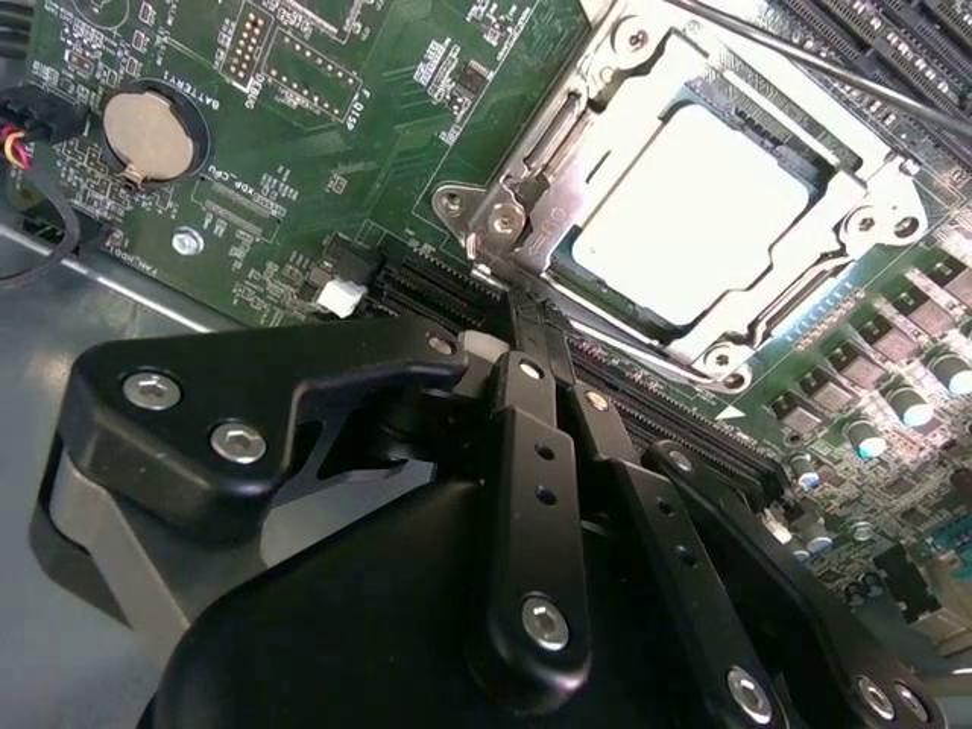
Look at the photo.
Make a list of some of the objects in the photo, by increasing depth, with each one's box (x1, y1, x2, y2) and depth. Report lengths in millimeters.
1. silver screw: [521, 597, 570, 652]; 63 mm
2. silver screw: [726, 667, 773, 724]; 64 mm
3. silver screw: [210, 422, 266, 465]; 70 mm
4. silver screw: [123, 372, 182, 412]; 70 mm
5. silver screw: [857, 676, 896, 721]; 77 mm
6. silver screw: [895, 682, 931, 723]; 80 mm
7. black memory slot: [779, 0, 972, 169]; 122 mm
8. black cable connector: [0, 85, 87, 144]; 128 mm
9. green motherboard: [30, 0, 972, 589]; 137 mm
10. silver screw: [489, 204, 525, 237]; 142 mm
11. silver screw: [440, 193, 463, 217]; 147 mm
12. silver screw: [172, 226, 205, 257]; 154 mm
13. silver screw: [850, 521, 875, 542]; 201 mm

